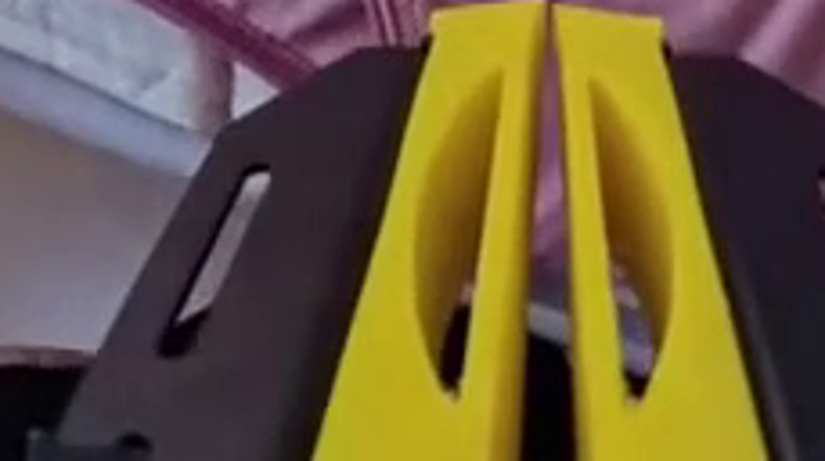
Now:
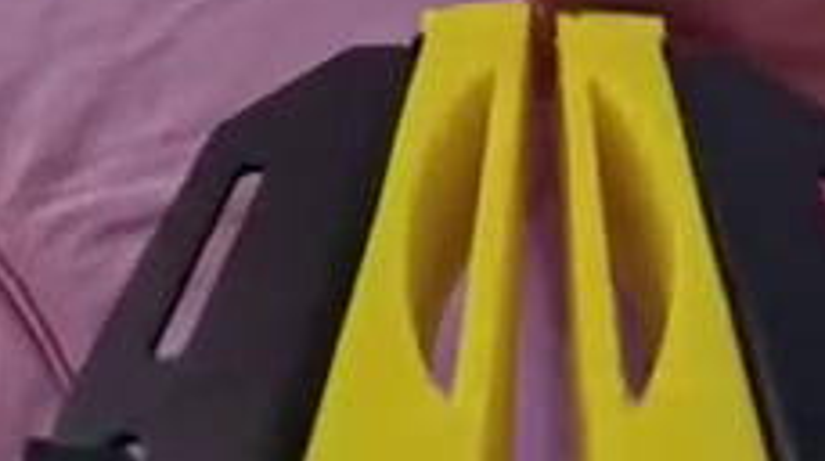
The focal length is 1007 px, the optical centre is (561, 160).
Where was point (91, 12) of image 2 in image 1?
out of view
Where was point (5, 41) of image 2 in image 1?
out of view
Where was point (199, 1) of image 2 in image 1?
out of view
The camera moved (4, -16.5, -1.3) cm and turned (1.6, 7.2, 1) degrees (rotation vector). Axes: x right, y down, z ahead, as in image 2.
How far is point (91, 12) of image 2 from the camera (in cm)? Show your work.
Match in image 1: out of view, so can't triangulate
Depth by eye ≈ 31.0 cm
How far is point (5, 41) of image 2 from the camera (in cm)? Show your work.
Match in image 1: out of view, so can't triangulate
Depth by eye ≈ 30.7 cm
